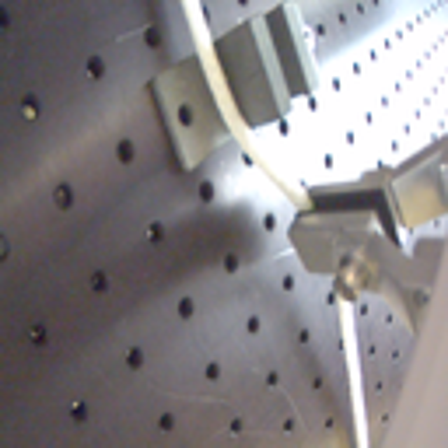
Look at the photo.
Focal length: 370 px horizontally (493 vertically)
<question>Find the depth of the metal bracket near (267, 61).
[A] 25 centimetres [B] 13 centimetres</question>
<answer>B</answer>
